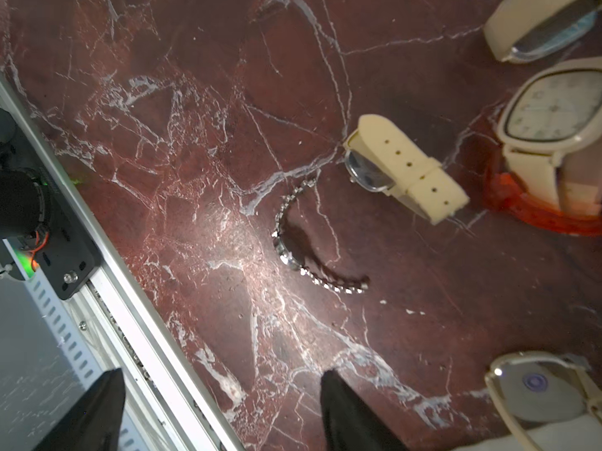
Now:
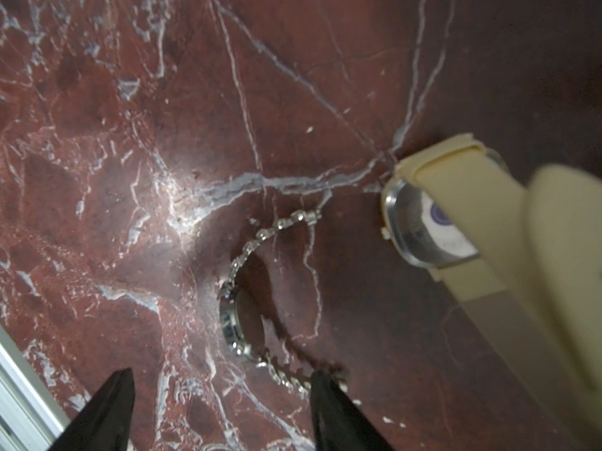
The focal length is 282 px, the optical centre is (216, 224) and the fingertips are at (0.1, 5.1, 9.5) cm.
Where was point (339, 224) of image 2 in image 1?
[330, 184]
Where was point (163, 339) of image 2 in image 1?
[248, 288]
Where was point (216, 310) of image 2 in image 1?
[276, 257]
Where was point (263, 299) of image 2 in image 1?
[301, 243]
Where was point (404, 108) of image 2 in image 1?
[341, 119]
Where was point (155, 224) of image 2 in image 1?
[234, 214]
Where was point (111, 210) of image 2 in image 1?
[210, 214]
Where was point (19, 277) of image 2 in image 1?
[164, 269]
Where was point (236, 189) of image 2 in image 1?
[271, 183]
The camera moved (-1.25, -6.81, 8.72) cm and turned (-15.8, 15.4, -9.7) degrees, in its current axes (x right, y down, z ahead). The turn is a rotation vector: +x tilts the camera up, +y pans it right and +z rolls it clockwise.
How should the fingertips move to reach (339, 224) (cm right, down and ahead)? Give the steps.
In image 1: (330, 184)
Lens distortion: small
Corrected for the turn = (330, 184) rotated by (15.8, -15.4, 9.7) degrees = (265, 120)
Parallax in y = 120 - 224 = -104 px
Pixels from centre = 120 - 224 = -104 px
Depth = (focal length × move down - pixels from centre × move ahead) / parallax = (282 × (-6.81) - (-104) × 8.72) / (-104) = (-1920.42 - (-906.88)) / (-104) = -1013.54 / (-104) = 9.7 cm
Right of the camera = (x - centre x) × depth / focal length = (339 - 216) × 9.7 / 282 = 4.2 cm
Down from the camera = (y - centre y) × depth / focal length = (224 - 224) × 9.7 / 282 = 0.0 cm
From the fingertips = (right, down, depth) - fingertips = (4.2, 0.0, 9.7) - (0.1, 5.1, 9.5) = (4.1, -5.1, 0.2) cm
Is that point where the fingertips would close? no
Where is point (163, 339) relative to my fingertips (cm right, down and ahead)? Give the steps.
In image 1: (248, 288)
Lens distortion: small
Corrected for the turn = (248, 288) rotated by (15.8, -15.4, 9.7) degrees = (167, 207)
Parallax in y = 207 - 339 = -132 px
Pixels from centre = 207 - 224 = -17 px
Depth = (focal length × move down - pixels from centre × move ahead) / parallax = (282 × (-6.81) - (-17) × 8.72) / (-132) = (-1920.42 - (-148.24)) / (-132) = -1772.18 / (-132) = 13.4 cm
Right of the camera ≈ -2.5 cm
Down from the camera ≈ 5.1 cm
From the fingertips = (right, down, depth) - fingertips = (-2.5, 5.1, 13.4) - (0.1, 5.1, 9.5) = (-2.6, 0.0, 3.9) cm
Is that point where the fingertips would close? no
